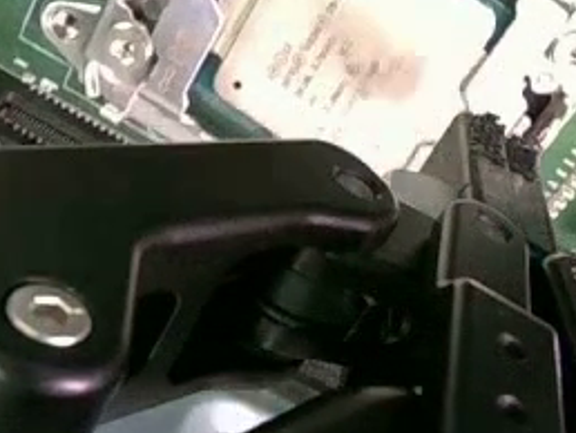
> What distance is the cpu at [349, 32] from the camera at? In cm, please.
16.8 centimeters
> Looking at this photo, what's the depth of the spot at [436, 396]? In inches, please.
3.4 inches
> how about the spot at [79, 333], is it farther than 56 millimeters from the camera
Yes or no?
yes
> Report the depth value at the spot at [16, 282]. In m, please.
0.079 meters
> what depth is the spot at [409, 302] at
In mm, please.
116 millimeters
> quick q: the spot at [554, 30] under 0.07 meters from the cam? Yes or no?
no
